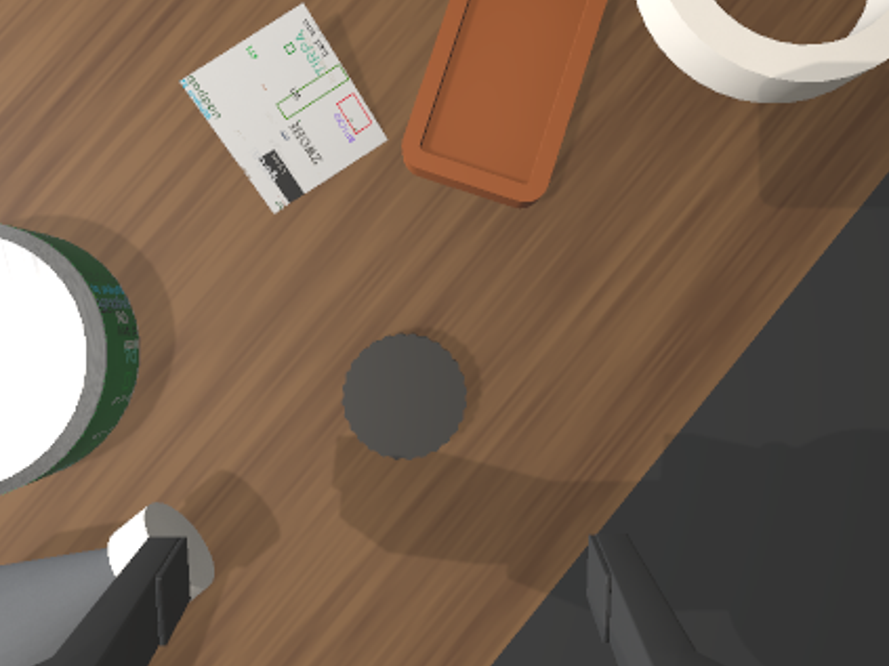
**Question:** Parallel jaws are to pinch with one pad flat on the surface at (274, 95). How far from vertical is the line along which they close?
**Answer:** 24°.

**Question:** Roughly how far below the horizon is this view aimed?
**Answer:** 88°.

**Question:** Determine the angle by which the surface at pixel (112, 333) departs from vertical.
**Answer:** 2°.

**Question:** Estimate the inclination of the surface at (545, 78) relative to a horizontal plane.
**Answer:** 0°.

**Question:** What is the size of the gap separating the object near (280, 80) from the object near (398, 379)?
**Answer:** 57 mm.

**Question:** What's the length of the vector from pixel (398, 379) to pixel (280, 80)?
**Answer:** 108 mm.

